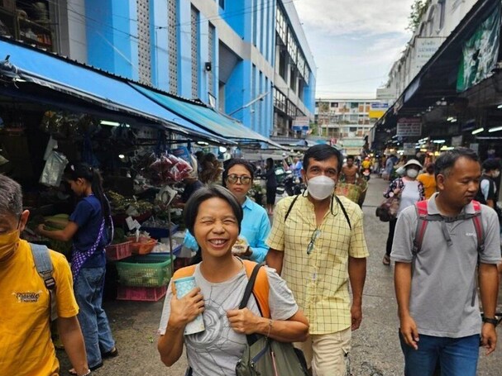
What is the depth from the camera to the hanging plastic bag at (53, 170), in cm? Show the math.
Opposite edges: (60, 152), (47, 186)
True size across the line of sight ≈ 38.2 cm
Apparent size = sqrt((60 - 47)^2 + (186 - 152)^2) = 36 px
Focal length ≈ 400 px
Depth = focal length * true size / apparent size = 400 * 38.2 / 36 = 424.4 cm
